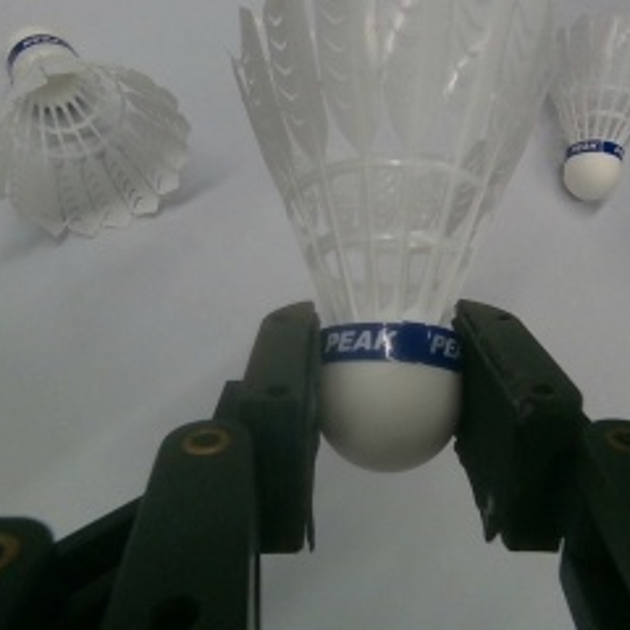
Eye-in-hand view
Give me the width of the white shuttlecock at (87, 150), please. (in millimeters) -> 62mm.
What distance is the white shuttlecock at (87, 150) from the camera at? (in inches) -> 8.4in.
